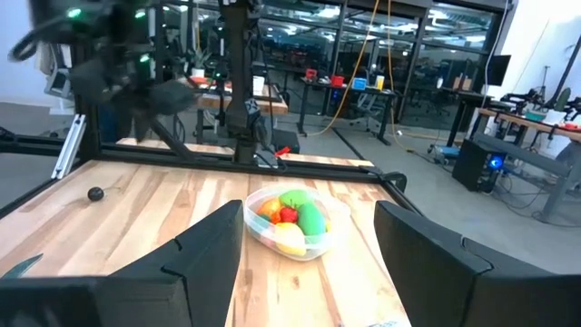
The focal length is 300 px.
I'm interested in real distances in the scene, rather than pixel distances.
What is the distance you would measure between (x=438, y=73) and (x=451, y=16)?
0.81 m

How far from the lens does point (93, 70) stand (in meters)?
0.39

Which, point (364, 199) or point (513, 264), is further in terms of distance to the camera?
point (364, 199)

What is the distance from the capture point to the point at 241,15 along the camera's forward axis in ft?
1.94

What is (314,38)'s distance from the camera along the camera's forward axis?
4363 millimetres

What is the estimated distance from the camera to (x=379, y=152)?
3.98 metres

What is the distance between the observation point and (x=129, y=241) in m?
0.44

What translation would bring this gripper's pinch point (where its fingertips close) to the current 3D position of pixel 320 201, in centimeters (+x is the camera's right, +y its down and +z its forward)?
(4.7, 5.5, 45.7)

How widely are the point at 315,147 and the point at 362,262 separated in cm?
331.8

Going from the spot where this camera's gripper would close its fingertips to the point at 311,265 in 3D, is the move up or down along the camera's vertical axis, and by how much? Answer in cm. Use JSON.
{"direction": "down", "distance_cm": 13.7}

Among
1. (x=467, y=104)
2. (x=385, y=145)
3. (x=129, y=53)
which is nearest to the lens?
(x=129, y=53)

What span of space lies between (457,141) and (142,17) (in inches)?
198.84

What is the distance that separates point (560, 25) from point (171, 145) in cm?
478.1

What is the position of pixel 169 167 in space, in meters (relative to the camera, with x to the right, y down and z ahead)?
(-0.288, 0.012, 0.702)

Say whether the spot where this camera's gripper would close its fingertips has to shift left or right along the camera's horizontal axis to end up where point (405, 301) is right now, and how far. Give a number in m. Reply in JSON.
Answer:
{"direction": "right", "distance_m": 0.024}

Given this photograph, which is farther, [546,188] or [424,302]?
[546,188]

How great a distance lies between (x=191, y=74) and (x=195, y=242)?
2.16 metres

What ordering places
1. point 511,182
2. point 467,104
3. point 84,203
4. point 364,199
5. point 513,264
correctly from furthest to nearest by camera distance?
point 467,104 → point 511,182 → point 364,199 → point 84,203 → point 513,264

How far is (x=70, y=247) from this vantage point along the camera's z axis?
409 mm

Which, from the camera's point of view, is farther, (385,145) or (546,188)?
(385,145)

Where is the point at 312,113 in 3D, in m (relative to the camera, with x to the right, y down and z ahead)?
(0.360, -0.789, 4.716)

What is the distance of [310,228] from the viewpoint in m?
0.46

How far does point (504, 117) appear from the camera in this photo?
123.31 inches

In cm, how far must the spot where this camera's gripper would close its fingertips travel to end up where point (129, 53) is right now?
39.8

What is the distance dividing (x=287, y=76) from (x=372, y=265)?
4.21 metres

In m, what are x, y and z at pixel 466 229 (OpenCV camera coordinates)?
(1.390, 0.527, 2.310)

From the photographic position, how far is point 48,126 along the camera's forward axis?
303.7cm
